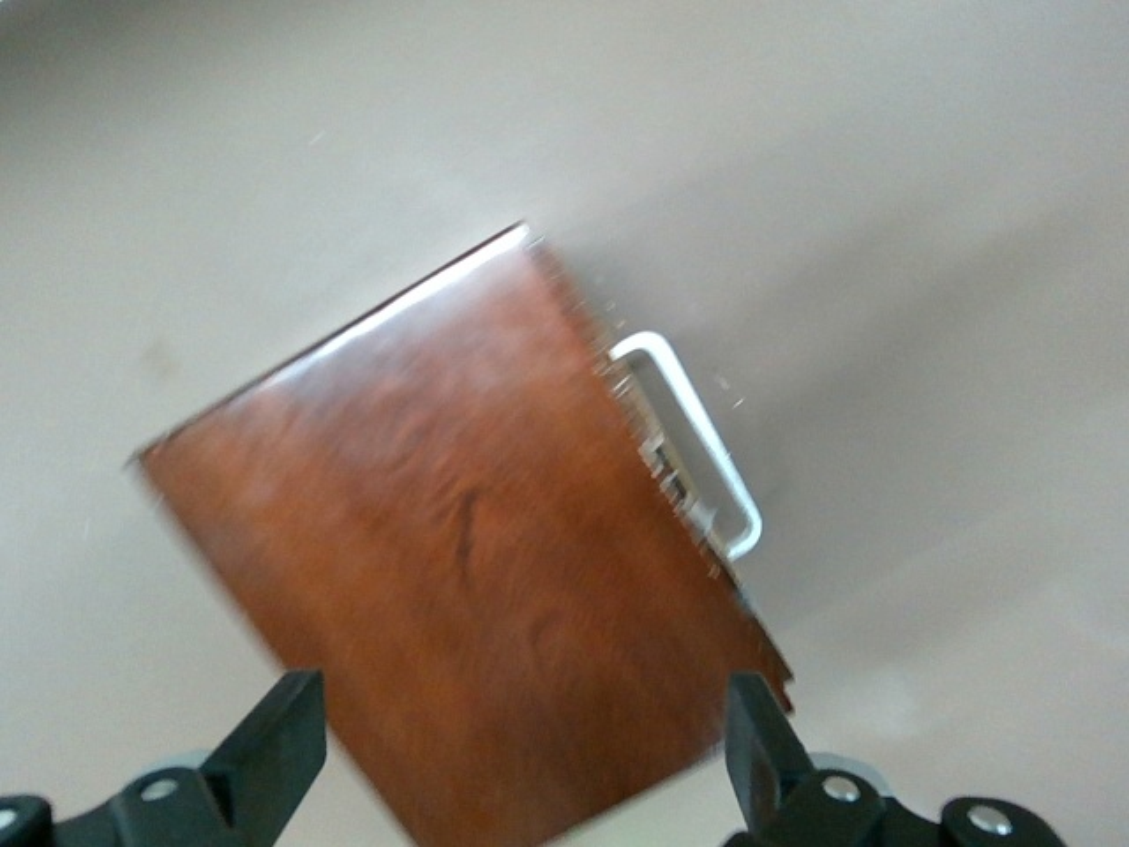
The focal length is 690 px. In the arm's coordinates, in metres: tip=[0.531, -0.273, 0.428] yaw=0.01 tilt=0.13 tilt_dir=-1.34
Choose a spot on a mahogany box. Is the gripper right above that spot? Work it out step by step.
Mahogany box: pixel (459, 565)
Going straight down, the gripper lands at: (540, 455)
Offset right in the image ≈ -0.049 m
Offset up in the image ≈ -0.065 m
Image right, in the arm's axes = (cos(yaw), sin(yaw)) = (cos(0.01), sin(0.01)) = (1.000, 0.010)
Image up, in the arm's axes = (-sin(yaw), cos(yaw)) = (-0.010, 1.000)
Move = offset right × image right + offset up × image up = -0.049 × (1.000, 0.010) + (-0.065) × (-0.010, 1.000) = (-0.048, -0.065) m
Target = tip + move = (0.531, -0.273) + (-0.048, -0.065) = (0.483, -0.338) m
Distance to move = √((-0.048)² + (-0.065)²) = 0.081 m
Lined up (within 0.02 m)? 0.081 ≥ 0.02, so no
